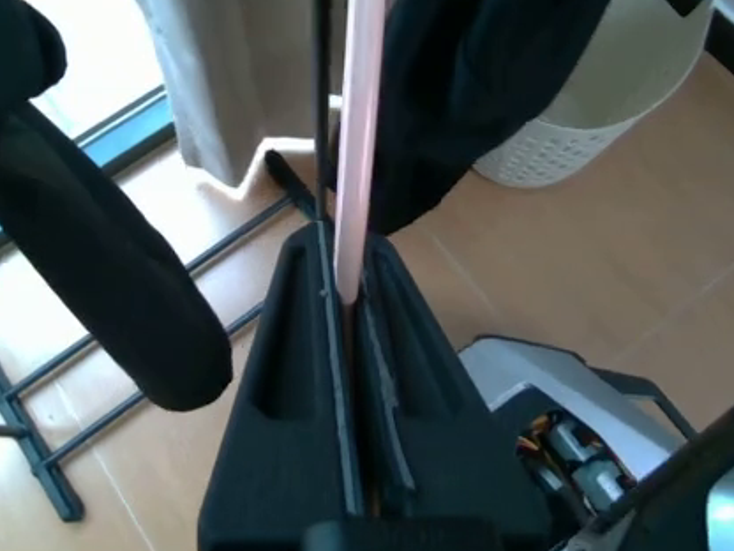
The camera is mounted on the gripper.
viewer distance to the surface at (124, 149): 123 centimetres
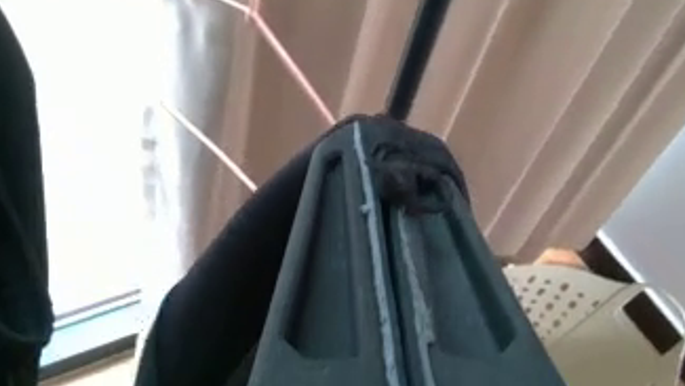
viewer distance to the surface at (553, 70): 97 centimetres
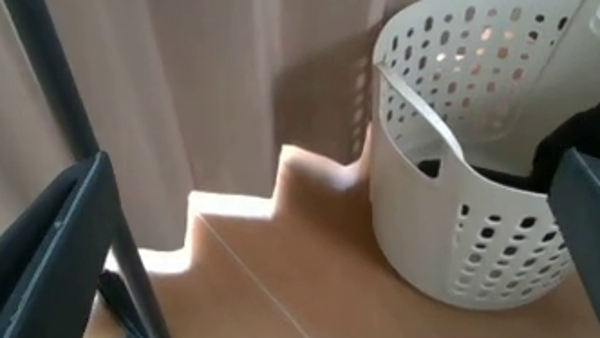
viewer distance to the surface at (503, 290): 79 centimetres
